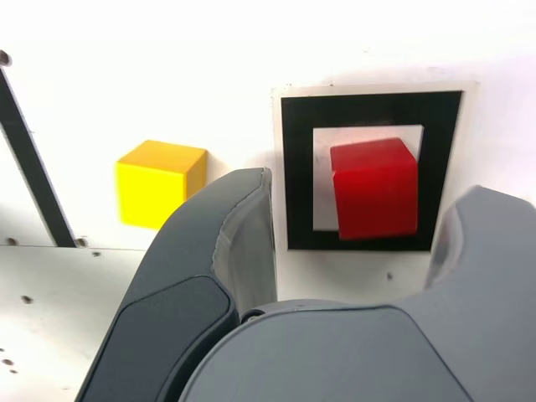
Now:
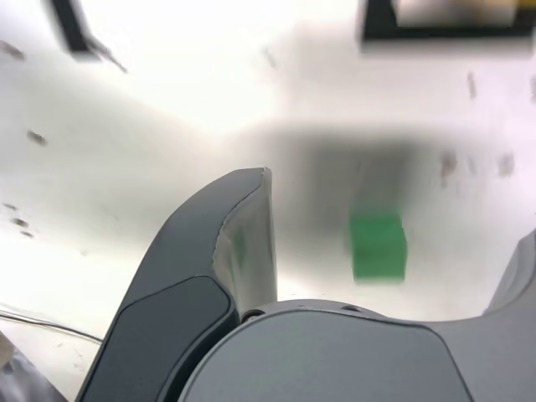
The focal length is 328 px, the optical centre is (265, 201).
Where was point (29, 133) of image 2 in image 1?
[24, 297]
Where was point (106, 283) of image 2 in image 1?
out of view
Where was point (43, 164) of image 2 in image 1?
[35, 319]
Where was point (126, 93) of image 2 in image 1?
[105, 274]
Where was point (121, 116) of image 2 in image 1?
[101, 289]
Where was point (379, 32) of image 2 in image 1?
[306, 243]
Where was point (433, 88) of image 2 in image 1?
[359, 281]
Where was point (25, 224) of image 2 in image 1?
[14, 364]
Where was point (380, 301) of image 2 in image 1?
out of view
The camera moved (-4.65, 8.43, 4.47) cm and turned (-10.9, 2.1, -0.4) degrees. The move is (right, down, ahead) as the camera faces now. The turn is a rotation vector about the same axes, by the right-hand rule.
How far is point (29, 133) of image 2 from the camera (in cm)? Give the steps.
In image 1: (24, 297)
Lens distortion: small
Without the rotation = (24, 297) rotated by (10.9, -2.1, 0.4) degrees = (14, 232)
Disparity in y = 232 - 133 = 99 px
Pixels from centre = 232 - 201 = 31 px
Depth = (focal length * move down - pixels from centre * move ahead) / disparity = (328 * 8.43 - 31 * 4.47) / 99 = (2765.04 - 138.57) / 99 = 2626.47 / 99 = 26.5 cm
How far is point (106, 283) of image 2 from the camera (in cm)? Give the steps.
In image 1: out of view, so can't triangulate
Depth ~ 38.0 cm
